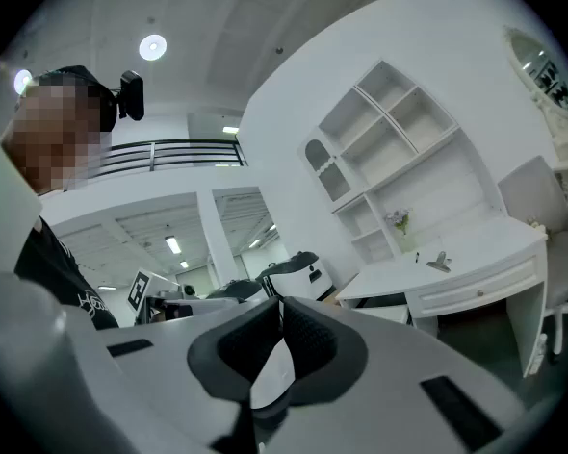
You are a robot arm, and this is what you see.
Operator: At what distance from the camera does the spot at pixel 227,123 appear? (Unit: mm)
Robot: I'd estimate 3348 millimeters.
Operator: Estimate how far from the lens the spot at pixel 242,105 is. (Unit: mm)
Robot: Close to 3168 millimeters.
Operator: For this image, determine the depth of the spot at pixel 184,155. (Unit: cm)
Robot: Its depth is about 222.4 centimeters.
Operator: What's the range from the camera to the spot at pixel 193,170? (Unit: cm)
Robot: 195.7 centimeters.
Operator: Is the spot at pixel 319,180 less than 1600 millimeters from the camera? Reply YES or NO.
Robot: YES
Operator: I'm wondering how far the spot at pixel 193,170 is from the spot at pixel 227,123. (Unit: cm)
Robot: That's roughly 243.1 centimeters.
